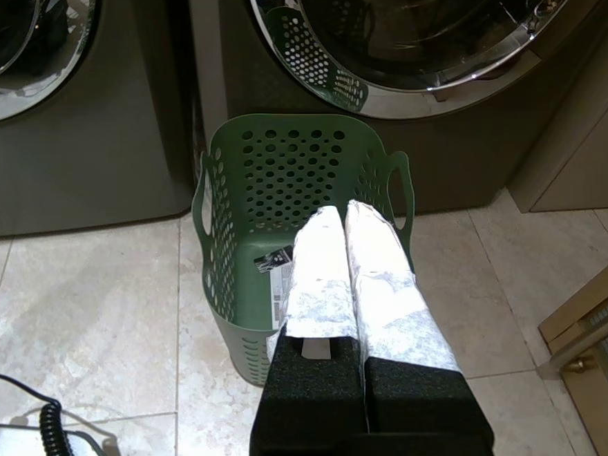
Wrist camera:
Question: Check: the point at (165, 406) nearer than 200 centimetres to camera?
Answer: yes

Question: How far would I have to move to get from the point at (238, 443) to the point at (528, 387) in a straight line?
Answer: 54.0 centimetres

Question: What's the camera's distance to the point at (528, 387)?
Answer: 81.3 centimetres

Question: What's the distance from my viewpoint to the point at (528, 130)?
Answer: 85.9 centimetres

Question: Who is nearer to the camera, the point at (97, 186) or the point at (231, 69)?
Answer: the point at (231, 69)

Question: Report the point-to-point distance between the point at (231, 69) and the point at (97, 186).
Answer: 36.9 centimetres

